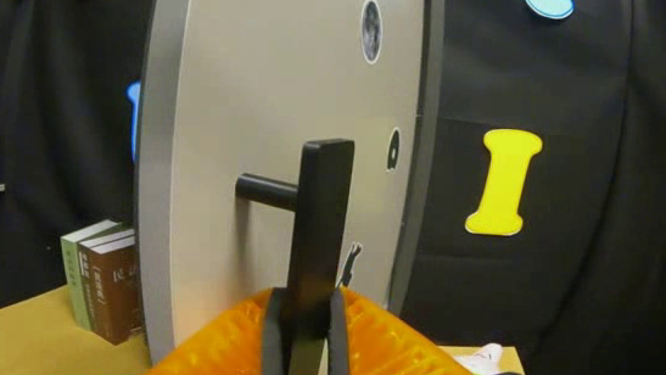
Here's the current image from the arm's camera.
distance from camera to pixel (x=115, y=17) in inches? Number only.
31.6
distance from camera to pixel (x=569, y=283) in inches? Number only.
42.5
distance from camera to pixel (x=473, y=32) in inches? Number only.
36.6
